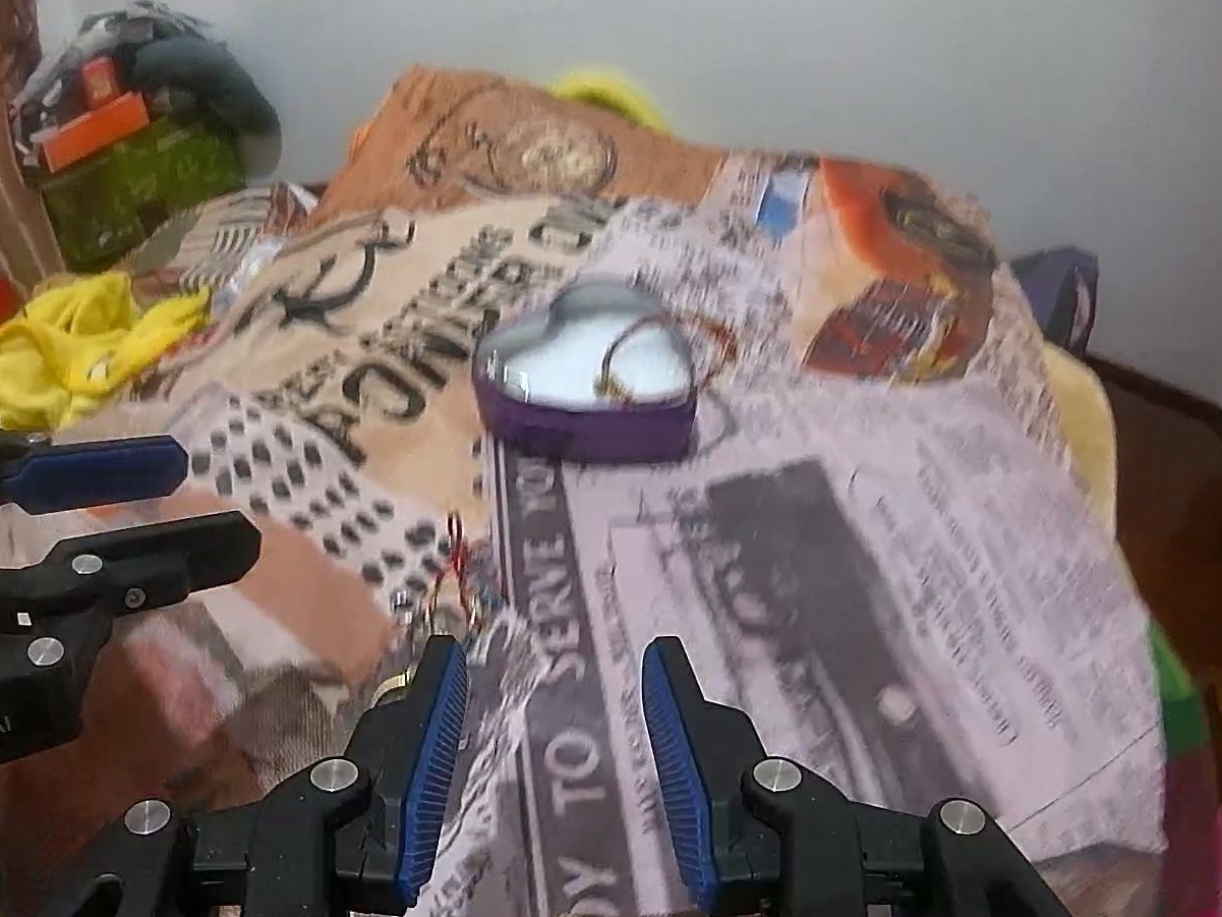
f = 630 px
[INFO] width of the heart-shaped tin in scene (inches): 3.9
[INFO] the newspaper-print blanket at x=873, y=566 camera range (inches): 8.4
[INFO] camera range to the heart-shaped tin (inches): 10.9
